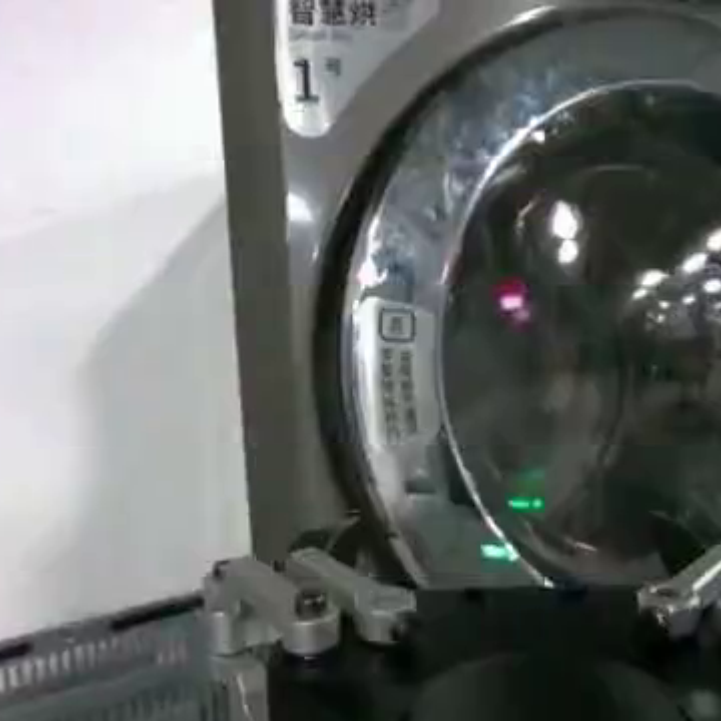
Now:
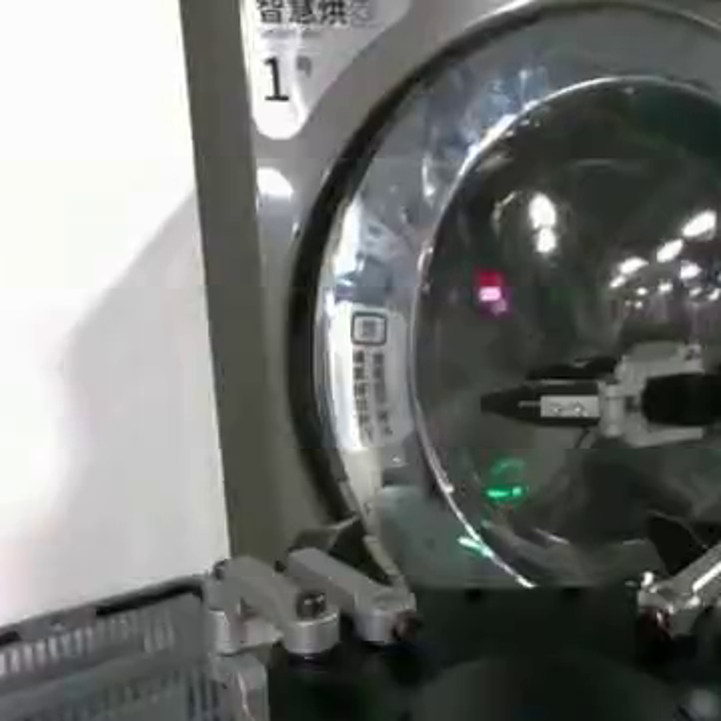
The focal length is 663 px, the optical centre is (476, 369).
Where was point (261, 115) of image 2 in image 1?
[292, 114]
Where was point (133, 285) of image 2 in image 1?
[154, 298]
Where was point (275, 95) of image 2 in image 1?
[305, 95]
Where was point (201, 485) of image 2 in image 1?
[216, 499]
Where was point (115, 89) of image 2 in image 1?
[142, 107]
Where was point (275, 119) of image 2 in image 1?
[305, 118]
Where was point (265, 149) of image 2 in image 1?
[294, 149]
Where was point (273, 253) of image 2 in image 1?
[301, 251]
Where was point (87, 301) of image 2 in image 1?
[108, 314]
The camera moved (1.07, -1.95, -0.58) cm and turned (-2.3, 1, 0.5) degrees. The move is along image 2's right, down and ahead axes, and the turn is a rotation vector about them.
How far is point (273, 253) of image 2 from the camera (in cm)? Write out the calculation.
Same point in image 1: (301, 251)
Lens distortion: small
Without the rotation = (301, 251) rotated by (2.3, -1, -0.5) degrees = (286, 224)
Shift in y = 224 - 253 = -29 px
Pixels from centre = 224 - 369 = -145 px
Depth = (focal length * move down - pixels from centre * move ahead) / shift = (663 * (-1.95) - (-145) * (-0.58)) / (-29) = (-1292.85 - 84.1) / (-29) = -1376.95 / (-29) = 47.5 cm
